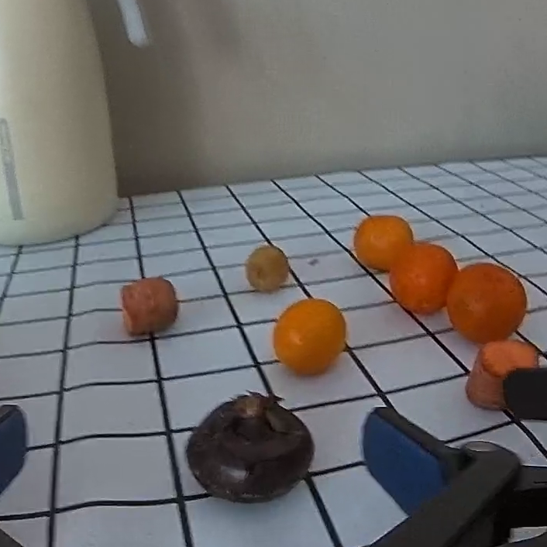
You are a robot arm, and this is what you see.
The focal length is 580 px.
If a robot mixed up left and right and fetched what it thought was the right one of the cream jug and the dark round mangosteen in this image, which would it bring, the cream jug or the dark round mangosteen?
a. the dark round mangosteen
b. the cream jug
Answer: b.
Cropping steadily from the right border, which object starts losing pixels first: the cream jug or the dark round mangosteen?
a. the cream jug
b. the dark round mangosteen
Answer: b.
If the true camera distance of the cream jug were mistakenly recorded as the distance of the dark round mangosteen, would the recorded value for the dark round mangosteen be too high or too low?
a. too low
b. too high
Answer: b.
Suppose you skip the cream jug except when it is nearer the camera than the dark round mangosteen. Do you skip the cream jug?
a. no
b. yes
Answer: b.
